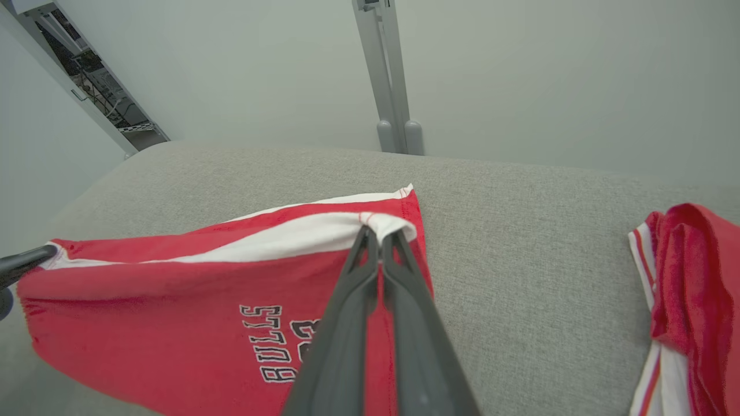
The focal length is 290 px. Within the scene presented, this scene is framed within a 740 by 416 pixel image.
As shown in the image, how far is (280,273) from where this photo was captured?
0.142 m

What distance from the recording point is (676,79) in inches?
15.86

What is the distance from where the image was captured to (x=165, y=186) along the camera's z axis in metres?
0.429

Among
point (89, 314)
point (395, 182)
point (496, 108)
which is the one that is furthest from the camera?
point (496, 108)

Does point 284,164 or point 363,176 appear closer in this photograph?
point 363,176

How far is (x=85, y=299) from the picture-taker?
176mm

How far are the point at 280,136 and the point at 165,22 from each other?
15.87 inches

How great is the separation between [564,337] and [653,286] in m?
0.073

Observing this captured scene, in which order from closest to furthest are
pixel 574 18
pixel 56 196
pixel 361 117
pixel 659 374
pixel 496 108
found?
1. pixel 659 374
2. pixel 574 18
3. pixel 496 108
4. pixel 361 117
5. pixel 56 196

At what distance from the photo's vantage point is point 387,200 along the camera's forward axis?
301 mm

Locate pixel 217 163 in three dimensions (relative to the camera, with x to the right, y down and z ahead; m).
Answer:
(-0.240, -0.069, 0.448)

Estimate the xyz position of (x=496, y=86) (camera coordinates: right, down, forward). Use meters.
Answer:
(0.233, -0.223, 0.522)

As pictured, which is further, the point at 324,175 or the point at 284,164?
the point at 284,164

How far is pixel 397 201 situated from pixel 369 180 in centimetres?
6.3

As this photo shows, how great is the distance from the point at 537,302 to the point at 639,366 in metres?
0.067

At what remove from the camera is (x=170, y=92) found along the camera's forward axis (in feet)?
3.067

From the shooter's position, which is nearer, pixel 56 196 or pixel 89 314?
pixel 89 314

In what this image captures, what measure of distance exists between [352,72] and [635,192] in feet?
1.772

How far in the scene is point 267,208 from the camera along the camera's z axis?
339mm

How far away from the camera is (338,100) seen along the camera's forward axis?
691 millimetres

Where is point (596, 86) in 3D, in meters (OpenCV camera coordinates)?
(0.374, -0.198, 0.457)

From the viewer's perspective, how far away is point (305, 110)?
76.0 cm

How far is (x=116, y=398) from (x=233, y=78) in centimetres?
77.2
